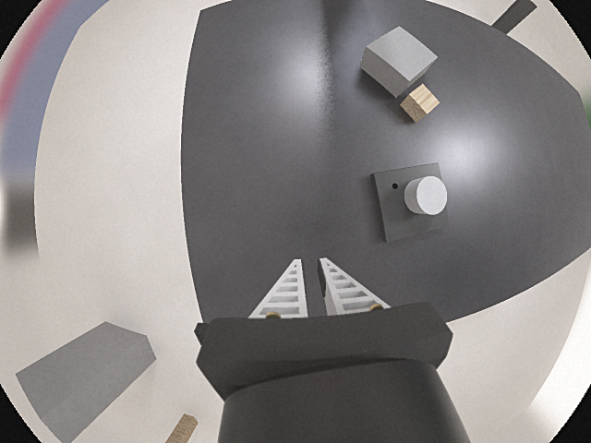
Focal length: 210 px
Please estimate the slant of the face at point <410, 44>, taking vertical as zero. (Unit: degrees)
90°
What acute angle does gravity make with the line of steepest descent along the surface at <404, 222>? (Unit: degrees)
90°
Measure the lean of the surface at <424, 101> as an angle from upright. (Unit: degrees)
89°
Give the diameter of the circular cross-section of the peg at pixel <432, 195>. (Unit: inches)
1.4 in
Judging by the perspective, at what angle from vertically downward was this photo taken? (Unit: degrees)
6°
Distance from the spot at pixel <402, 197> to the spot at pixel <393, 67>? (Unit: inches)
5.4 in
